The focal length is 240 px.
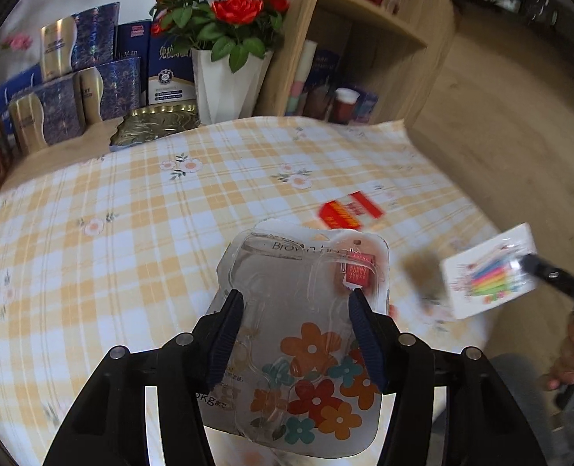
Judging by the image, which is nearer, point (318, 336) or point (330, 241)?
point (318, 336)

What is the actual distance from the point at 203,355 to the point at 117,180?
340mm

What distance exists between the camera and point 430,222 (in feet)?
1.313

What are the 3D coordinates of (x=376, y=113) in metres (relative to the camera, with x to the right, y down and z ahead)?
(0.309, -0.417, 0.718)

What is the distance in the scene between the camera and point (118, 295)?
19.3 cm

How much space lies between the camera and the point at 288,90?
446 mm

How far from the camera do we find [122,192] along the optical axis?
279 millimetres

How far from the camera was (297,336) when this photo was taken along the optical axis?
4.86 inches

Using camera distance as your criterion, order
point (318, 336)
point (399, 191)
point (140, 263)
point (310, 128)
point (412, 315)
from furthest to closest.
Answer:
point (310, 128) → point (399, 191) → point (412, 315) → point (140, 263) → point (318, 336)

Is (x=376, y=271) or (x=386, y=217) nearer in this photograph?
(x=376, y=271)

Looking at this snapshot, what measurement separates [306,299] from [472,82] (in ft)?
2.715

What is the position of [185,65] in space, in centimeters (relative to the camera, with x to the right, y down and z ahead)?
(-28.5, -46.2, 50.1)

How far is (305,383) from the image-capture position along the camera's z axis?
107 millimetres

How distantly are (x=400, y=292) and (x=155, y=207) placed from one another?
33.4 cm

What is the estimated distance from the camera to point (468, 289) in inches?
7.37

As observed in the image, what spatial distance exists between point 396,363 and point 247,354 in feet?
0.255

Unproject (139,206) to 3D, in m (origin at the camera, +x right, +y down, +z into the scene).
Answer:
(-0.194, -0.035, 0.272)

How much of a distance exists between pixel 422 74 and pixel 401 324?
28.60 inches

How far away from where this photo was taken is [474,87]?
465mm

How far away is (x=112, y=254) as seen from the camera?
0.219m

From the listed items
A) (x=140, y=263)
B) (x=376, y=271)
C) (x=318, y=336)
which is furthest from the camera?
(x=140, y=263)

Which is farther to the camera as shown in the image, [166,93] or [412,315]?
[166,93]

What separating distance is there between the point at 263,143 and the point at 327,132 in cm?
18.2
